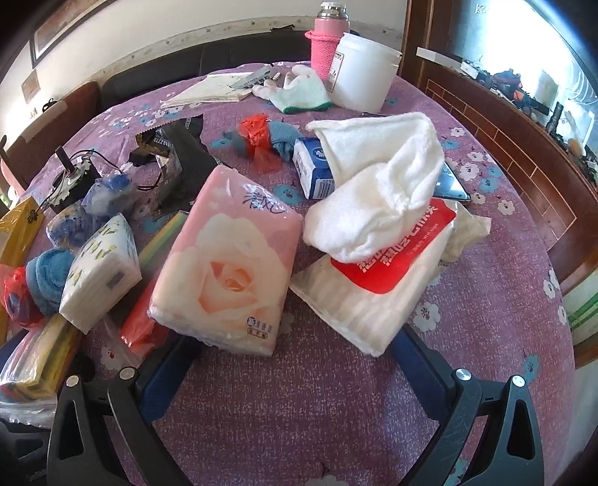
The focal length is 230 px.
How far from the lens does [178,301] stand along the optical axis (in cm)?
7.2

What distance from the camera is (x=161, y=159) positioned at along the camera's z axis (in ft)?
0.588

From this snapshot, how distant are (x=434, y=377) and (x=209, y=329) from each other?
86mm

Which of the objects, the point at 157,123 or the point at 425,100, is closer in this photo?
the point at 425,100

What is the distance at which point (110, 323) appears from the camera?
0.107 metres

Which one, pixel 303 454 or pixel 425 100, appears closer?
pixel 303 454

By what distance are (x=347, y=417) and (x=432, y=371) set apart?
4.6cm

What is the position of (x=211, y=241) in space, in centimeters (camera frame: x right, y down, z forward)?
(-3.3, -0.6, 8.5)

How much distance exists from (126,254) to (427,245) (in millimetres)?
143

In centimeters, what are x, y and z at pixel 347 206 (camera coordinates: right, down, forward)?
(2.2, -2.2, 9.5)

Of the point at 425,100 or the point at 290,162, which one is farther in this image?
the point at 425,100

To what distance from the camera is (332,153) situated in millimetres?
99

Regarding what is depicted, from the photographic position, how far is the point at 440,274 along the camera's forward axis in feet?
0.423

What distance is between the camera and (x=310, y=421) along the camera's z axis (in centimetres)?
8.6

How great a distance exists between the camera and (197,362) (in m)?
0.100

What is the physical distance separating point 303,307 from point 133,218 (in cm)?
15.7

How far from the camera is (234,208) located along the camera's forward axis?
96mm

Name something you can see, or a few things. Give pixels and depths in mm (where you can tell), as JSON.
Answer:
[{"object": "pink rose tissue pack", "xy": [232, 269], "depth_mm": 88}, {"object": "purple tablecloth", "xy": [336, 418], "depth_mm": 87}, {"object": "white towel", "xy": [381, 186], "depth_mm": 89}, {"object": "phone", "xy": [448, 183], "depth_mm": 169}, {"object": "pink flask", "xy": [330, 30]}, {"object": "red-labelled wipes pack", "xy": [373, 283], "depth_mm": 93}]
